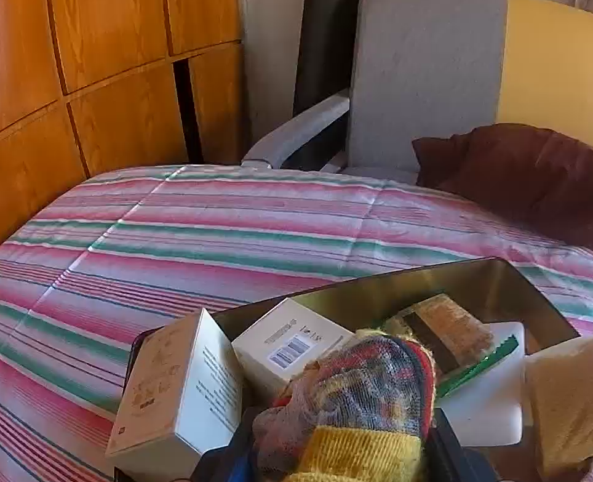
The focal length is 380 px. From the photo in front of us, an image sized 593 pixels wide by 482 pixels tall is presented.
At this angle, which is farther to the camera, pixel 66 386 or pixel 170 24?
pixel 170 24

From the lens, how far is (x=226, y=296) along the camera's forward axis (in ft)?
1.086

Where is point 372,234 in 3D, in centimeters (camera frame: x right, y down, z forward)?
(7.7, -0.7, 38.5)

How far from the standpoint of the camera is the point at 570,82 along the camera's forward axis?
2.239 feet

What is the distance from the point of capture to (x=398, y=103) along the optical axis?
91.0 centimetres

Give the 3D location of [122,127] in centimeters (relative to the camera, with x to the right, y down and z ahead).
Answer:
(-45.5, -31.3, 89.3)

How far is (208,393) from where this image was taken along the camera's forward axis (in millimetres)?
179

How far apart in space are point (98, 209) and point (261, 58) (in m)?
0.998

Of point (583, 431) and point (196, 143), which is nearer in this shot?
point (583, 431)

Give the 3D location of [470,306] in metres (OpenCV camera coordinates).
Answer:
(0.136, 0.048, 0.271)

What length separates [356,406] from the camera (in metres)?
0.088

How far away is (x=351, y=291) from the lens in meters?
0.252

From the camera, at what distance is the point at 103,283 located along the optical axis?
1.224 ft

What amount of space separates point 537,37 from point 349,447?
3.271 feet

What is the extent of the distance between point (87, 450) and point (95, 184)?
537mm

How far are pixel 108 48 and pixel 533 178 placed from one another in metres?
0.941

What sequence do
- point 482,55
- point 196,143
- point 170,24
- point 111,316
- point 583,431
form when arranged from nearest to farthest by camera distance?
point 583,431 → point 111,316 → point 482,55 → point 170,24 → point 196,143

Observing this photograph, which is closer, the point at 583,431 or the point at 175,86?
the point at 583,431

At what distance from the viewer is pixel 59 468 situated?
0.646 ft

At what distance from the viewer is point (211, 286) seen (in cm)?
34.6

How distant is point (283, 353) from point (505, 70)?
0.892 m

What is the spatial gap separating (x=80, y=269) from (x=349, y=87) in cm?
81.5

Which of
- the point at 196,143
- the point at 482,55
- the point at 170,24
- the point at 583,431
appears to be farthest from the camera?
the point at 196,143
